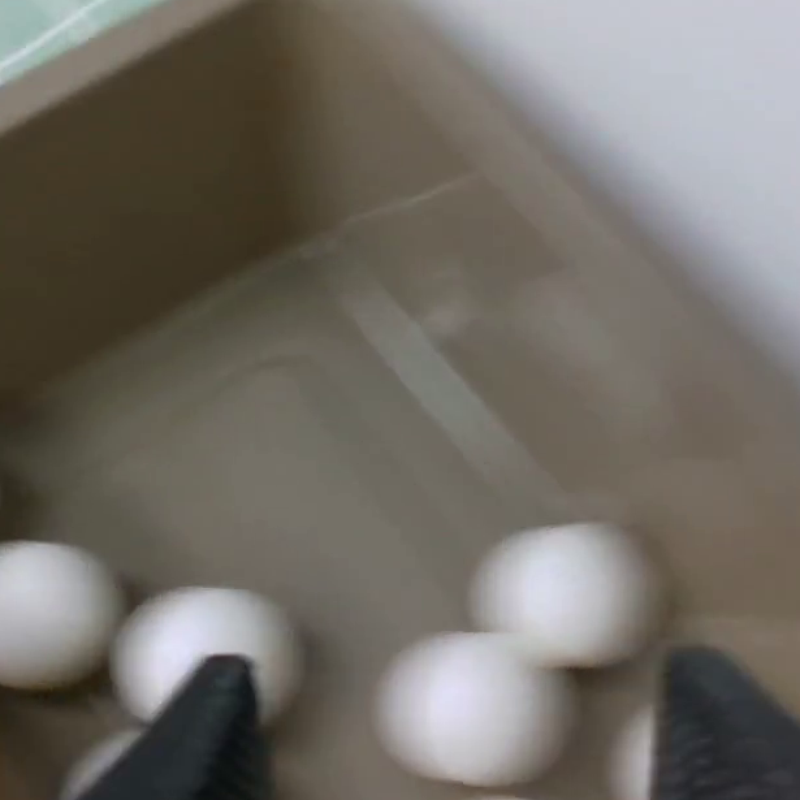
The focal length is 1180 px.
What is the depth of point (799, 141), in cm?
25.6
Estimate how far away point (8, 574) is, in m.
0.322
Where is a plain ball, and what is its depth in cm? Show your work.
Pixel: (33, 605)
Edge pixels: (31, 541), (31, 688)
Size in the image = 688 - 541 = 147 px
Real size ~ 4.1 cm
Distance from the camera = focal length * real size / size in the image = 1180 * 4.1 / 147 = 32.9 cm
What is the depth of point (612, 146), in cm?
31.4
